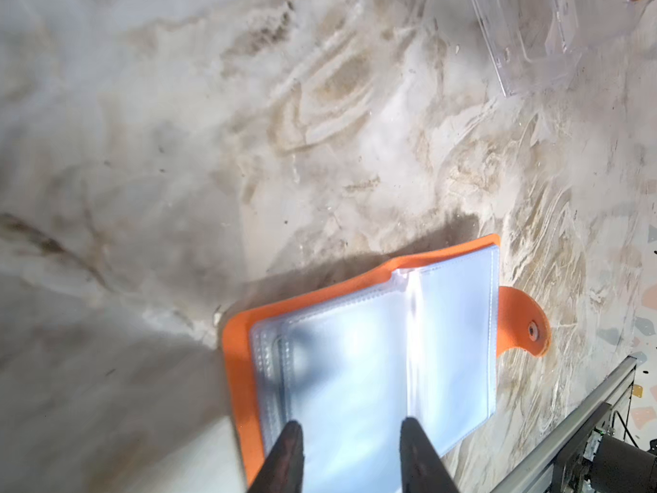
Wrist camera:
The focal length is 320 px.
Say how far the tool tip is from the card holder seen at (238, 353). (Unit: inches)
I'd put it at 1.6 in.
